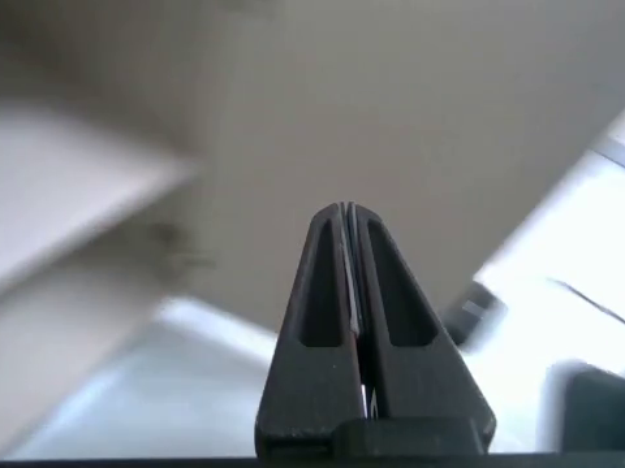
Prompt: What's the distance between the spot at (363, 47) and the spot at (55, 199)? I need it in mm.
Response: Best guess: 334 mm.

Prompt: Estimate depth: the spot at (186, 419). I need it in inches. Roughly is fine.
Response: Depth: 27 in.

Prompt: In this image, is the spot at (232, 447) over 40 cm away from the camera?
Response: yes

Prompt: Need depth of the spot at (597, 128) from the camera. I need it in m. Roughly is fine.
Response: It's roughly 0.38 m from the lens.

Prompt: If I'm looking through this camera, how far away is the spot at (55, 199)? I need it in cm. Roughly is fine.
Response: The camera is 43 cm from the spot at (55, 199).

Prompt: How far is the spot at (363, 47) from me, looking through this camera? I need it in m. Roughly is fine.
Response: I'd say 0.38 m.

